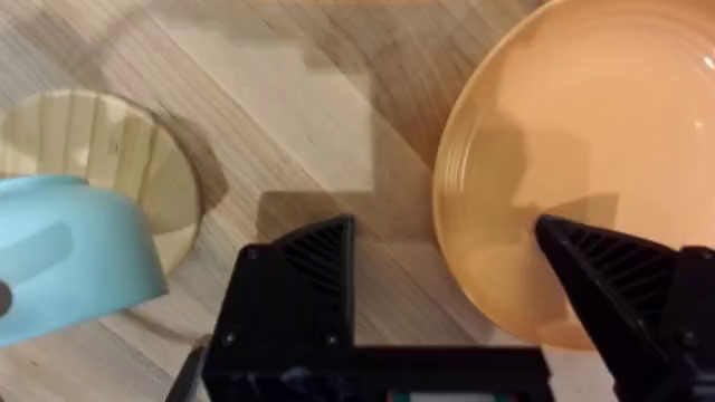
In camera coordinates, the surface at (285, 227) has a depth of 208 millimeters.
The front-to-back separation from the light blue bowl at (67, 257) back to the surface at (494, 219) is 115 millimeters.
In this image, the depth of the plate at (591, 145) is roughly 203 millimeters.
